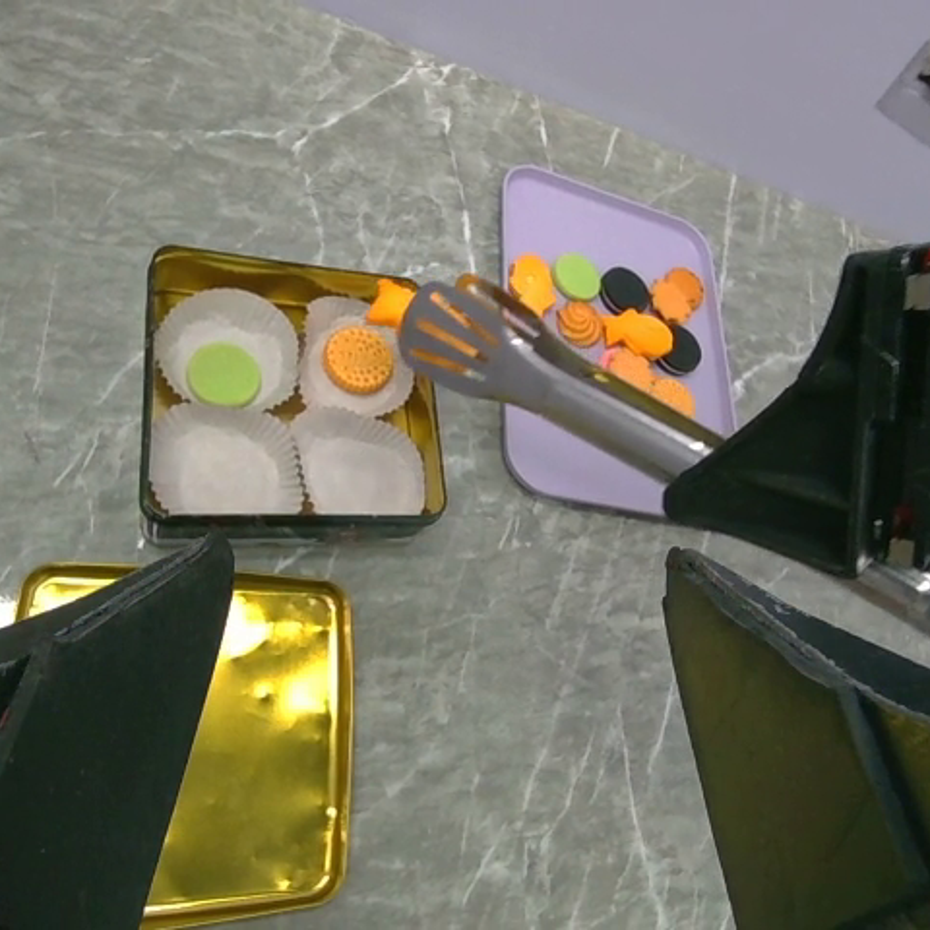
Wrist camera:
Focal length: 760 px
(1) Of right or left, which half of the picture lacks the part of the gold tin at pixel (179,272)?
Solution: right
(2) Cropping away the half of the image without the lime green cookie at pixel (221,372), which half would be kept, right or left?
Solution: left
